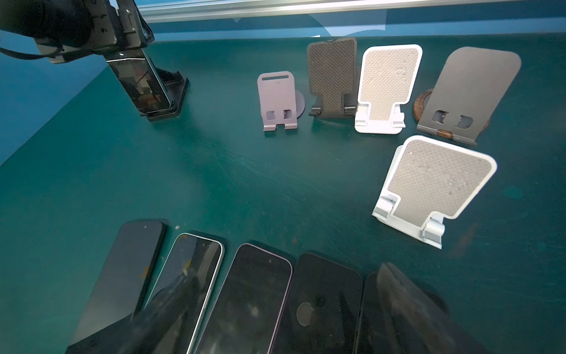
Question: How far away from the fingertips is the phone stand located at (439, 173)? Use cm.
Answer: Approx. 16.4 cm

